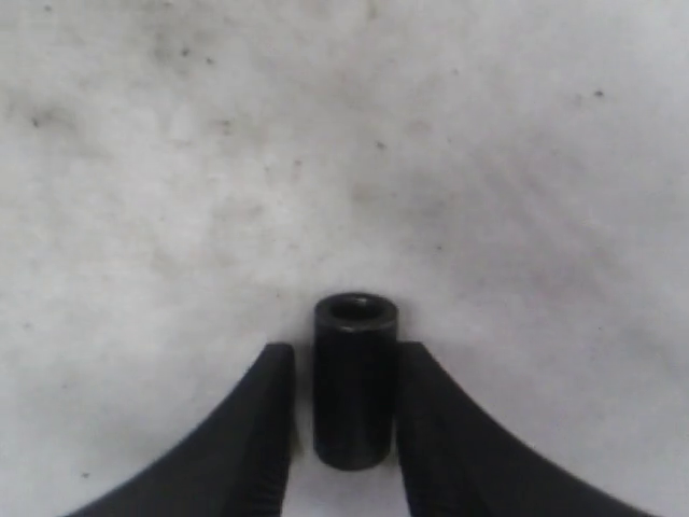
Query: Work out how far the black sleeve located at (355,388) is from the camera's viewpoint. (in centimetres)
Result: I'd estimate 10.8 cm.
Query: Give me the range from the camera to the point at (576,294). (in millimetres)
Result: Approximately 124 mm.
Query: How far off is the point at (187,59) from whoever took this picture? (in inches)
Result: Depth: 4.0 in.
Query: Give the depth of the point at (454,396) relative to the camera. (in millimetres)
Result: It's about 91 mm away.
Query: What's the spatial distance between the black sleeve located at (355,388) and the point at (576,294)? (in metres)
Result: 0.057 m or so.
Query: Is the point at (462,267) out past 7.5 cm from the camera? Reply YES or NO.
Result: YES.
